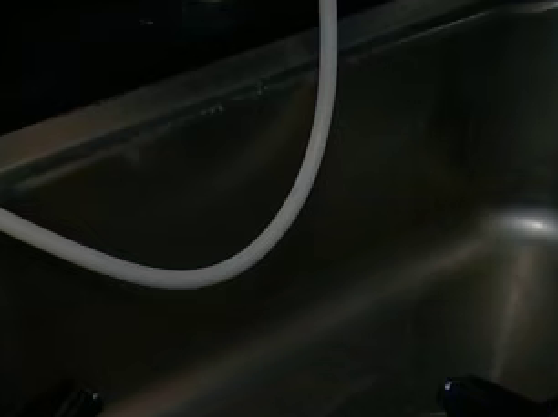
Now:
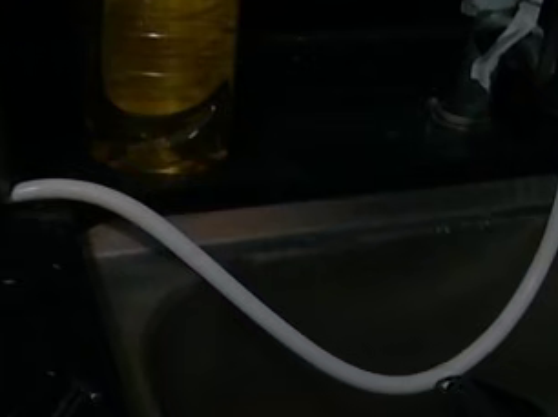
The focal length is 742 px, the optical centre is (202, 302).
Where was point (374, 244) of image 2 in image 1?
[151, 140]
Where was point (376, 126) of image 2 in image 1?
[130, 17]
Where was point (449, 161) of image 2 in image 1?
[208, 36]
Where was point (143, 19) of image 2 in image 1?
out of view
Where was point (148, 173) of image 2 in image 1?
out of view
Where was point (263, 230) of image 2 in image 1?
[29, 152]
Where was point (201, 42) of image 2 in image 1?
out of view
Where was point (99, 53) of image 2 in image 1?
out of view
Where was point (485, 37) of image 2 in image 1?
out of view
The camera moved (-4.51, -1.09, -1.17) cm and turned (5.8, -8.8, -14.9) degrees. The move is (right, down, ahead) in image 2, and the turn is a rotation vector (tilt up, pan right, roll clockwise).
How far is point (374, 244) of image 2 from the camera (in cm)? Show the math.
Same point in image 1: (151, 140)
Lens distortion: small
With the camera's turn undone = (151, 140) rotated by (-5.8, 8.8, 14.9) degrees = (297, 223)
Parallax in x = 297 - 374 = -77 px
Pixels from centre = 297 - 202 = 95 px
Depth = (focal length * move right - pixels from centre * move ahead) / parallax = (742 * (-4.51) - 95 * (-1.17)) / (-77) = (-3346.42 - (-111.15)) / (-77) = -3235.27 / (-77) = 42.0 cm
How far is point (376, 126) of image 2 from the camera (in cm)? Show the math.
Same point in image 1: (130, 17)
Lens distortion: small
With the camera's turn undone = (130, 17) rotated by (-5.8, 8.8, 14.9) degrees = (308, 105)
Parallax in x = 308 - 376 = -68 px
Pixels from centre = 308 - 202 = 106 px
Depth = (focal length * move right - pixels from centre * move ahead) / parallax = (742 * (-4.51) - 106 * (-1.17)) / (-68) = (-3346.42 - (-124.02)) / (-68) = -3222.4 / (-68) = 47.4 cm
